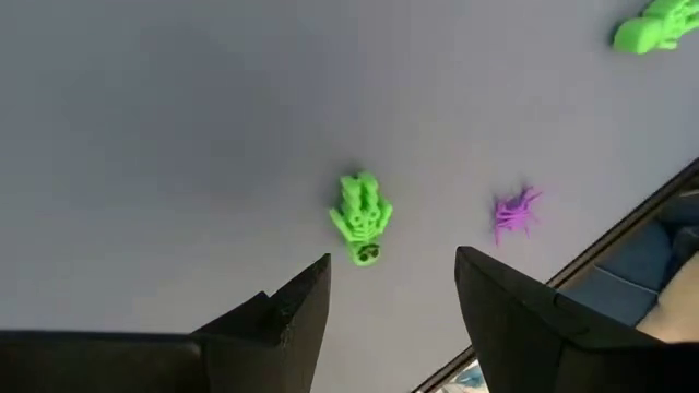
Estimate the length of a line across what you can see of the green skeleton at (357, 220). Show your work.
Actual size ≈ 2.0 cm
Opposite edges: (339, 230), (389, 204)
Size in the image = √((389 - 339)² + (230 - 204)²) = 56 px
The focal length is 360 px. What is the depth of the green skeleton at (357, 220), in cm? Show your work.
Depth = focal length × actual size / size in the image = 360 × 2.0 / 56 = 12.9 cm
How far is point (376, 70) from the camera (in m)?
0.11
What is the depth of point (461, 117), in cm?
13.2
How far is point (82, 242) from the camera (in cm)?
10.1
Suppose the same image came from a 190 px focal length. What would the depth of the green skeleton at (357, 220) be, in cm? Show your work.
Depth = focal length × actual size / size in the image = 190 × 2.0 / 56 = 6.8 cm
